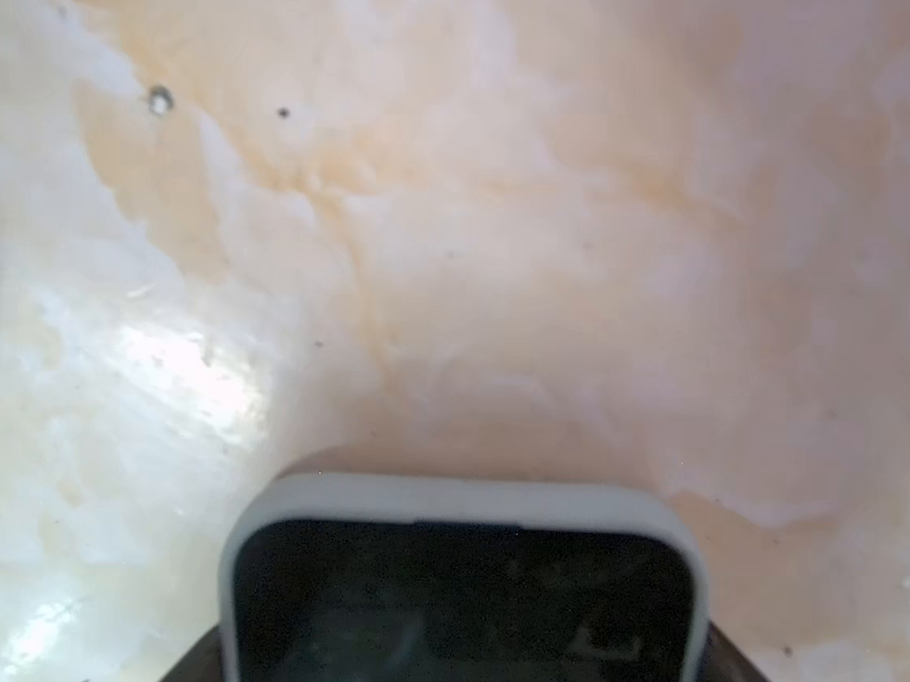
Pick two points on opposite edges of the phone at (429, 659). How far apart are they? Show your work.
True size ≈ 7.0 cm
Opposite edges: (224, 659), (698, 659)
Apparent size = 698 - 224 = 474 px
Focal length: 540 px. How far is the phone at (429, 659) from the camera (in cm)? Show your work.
Depth = focal length × true size / apparent size = 540 × 7.0 / 474 = 8.0 cm
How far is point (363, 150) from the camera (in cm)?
7.7
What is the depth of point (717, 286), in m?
0.08
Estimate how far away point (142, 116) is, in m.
0.08
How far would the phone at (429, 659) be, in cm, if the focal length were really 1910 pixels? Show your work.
Depth = focal length × true size / apparent size = 1910 × 7.0 / 474 = 28.2 cm
